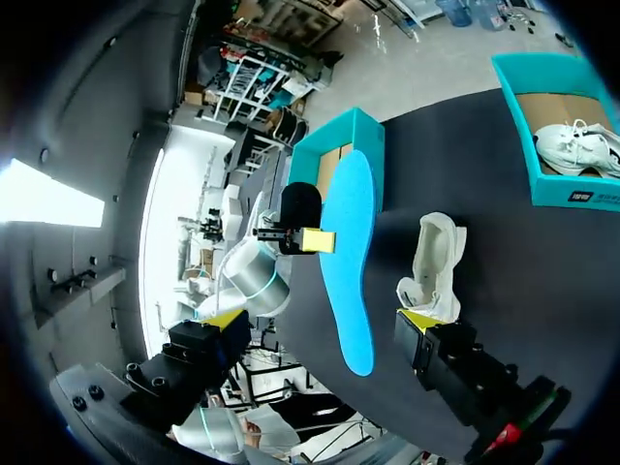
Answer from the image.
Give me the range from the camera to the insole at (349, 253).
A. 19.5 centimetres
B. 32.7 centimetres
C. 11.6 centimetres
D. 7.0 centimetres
A
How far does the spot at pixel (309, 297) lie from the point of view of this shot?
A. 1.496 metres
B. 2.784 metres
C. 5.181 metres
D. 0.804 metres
D
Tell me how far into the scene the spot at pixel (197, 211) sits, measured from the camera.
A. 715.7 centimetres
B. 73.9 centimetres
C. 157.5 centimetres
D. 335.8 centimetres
D
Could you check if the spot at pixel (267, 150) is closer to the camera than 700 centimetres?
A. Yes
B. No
A
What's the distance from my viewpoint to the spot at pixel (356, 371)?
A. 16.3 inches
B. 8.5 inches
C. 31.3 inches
B
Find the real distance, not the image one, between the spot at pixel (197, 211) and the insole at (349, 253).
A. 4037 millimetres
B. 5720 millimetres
A
